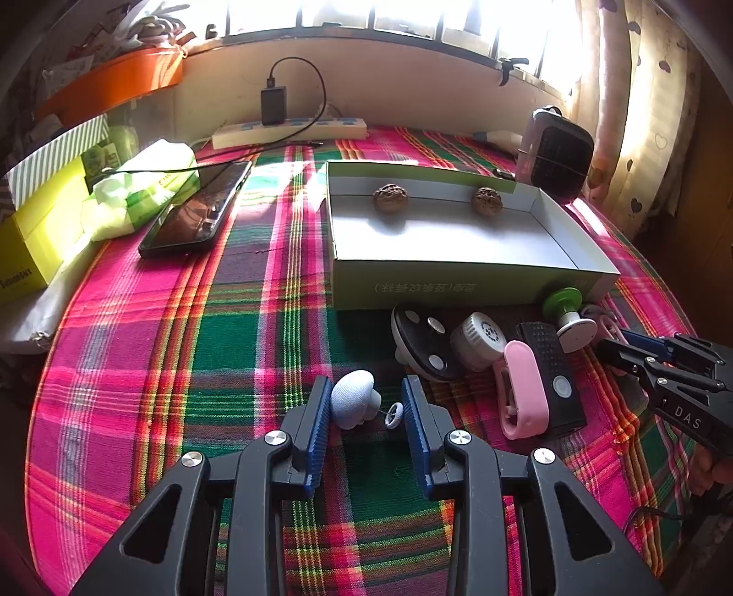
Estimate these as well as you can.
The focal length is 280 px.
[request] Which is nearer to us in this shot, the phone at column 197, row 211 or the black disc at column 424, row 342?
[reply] The black disc.
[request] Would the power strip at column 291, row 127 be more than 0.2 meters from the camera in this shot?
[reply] Yep.
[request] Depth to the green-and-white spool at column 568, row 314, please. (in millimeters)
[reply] 146 millimeters.
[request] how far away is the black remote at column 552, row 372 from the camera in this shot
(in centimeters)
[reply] 11.8 centimeters.
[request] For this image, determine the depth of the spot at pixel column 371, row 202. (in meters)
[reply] 0.241 meters.
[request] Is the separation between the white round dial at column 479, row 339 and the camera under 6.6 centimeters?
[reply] Nope.
